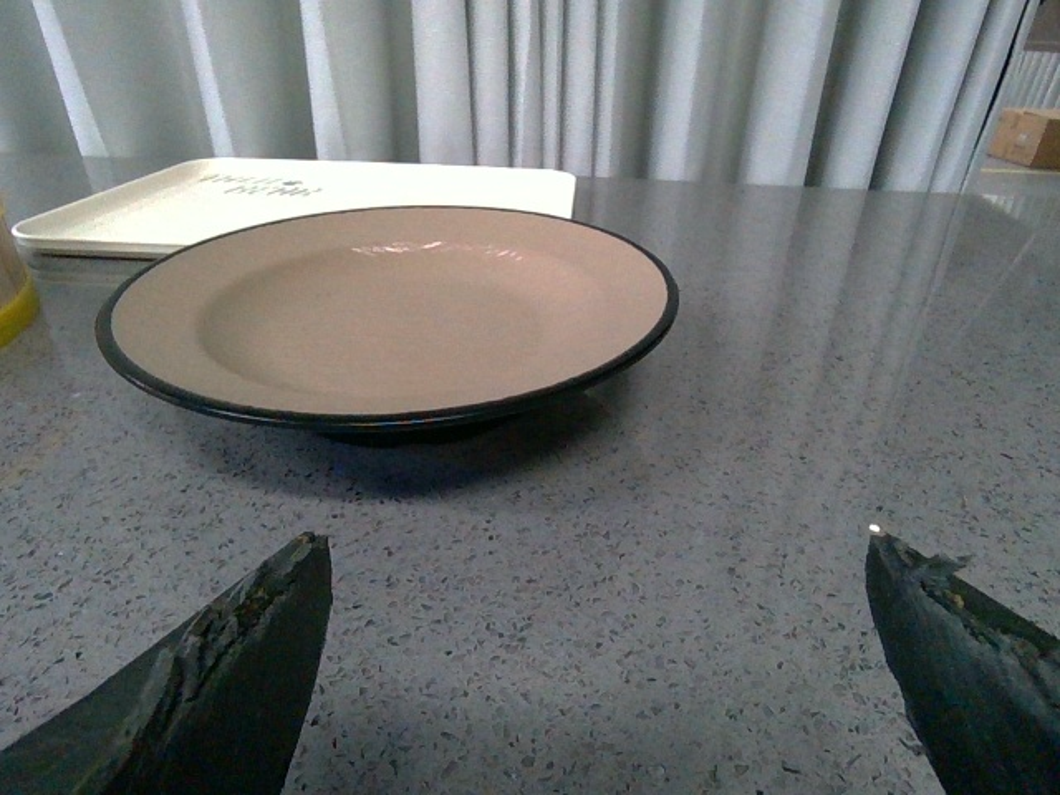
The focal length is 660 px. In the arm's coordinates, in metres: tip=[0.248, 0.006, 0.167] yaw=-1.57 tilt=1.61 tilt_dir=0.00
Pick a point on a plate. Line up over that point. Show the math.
Plate: pixel (391, 318)
Spot straight below the gripper: below the image
Gap right in the image: about -0.074 m
Gap up in the image: about 0.212 m
Image right, in the arm's axes = (cos(yaw), sin(yaw)) = (cos(-1.57), sin(-1.57)) = (0.001, -1.000)
Image up, in the arm's axes = (-sin(yaw), cos(yaw)) = (1.000, 0.001)
Move = gap right * image right + gap up * image up = -0.074 * (0.001, -1.000) + 0.212 * (1.000, 0.001) = (0.212, 0.074) m
Target = tip + move = (0.248, 0.006) + (0.212, 0.074) = (0.460, 0.080) m
Distance to move = sqrt(0.212^2 + 0.074^2) = 0.225 m
Lined up before moving (within 0.02 m)? 0.225 >= 0.02, so no
